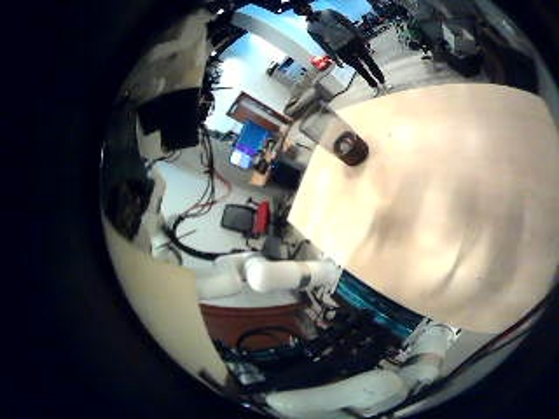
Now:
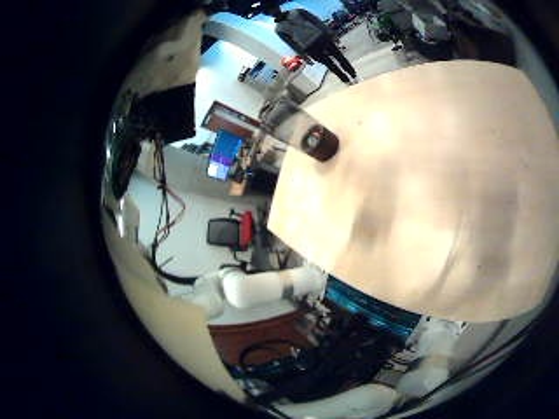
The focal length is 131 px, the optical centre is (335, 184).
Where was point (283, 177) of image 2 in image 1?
[310, 174]
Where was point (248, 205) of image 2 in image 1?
[267, 195]
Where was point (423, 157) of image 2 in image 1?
[443, 175]
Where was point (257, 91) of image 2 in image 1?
[285, 87]
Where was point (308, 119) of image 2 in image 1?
[340, 124]
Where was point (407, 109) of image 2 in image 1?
[434, 127]
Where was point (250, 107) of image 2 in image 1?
[277, 101]
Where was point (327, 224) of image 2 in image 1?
[348, 223]
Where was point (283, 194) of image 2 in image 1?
[309, 191]
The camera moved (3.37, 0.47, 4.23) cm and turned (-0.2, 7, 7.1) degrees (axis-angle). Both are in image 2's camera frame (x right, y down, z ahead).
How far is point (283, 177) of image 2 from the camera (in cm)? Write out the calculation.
Same point in image 1: (310, 174)
Lens distortion: small
Corrected for the turn = (310, 174) rotated by (0.2, -7, -7.1) degrees = (292, 177)
Shift in x = 292 - 283 = 9 px, too small to triangulate
Depth by eye ≈ 67.3 cm
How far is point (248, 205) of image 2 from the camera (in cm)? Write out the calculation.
Same point in image 1: (267, 195)
Lens distortion: too large to triangulate
Depth by eye ≈ 222.5 cm
